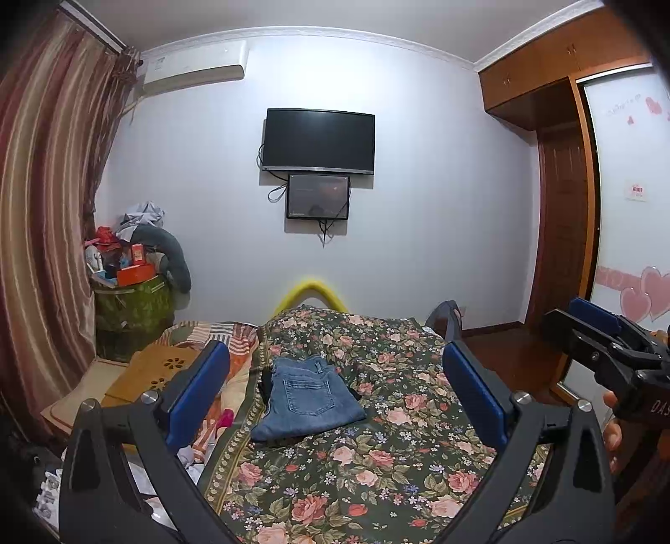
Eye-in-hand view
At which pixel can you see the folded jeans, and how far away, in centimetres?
[307, 398], 56 centimetres
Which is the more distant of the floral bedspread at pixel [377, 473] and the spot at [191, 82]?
The spot at [191, 82], it's more distant.
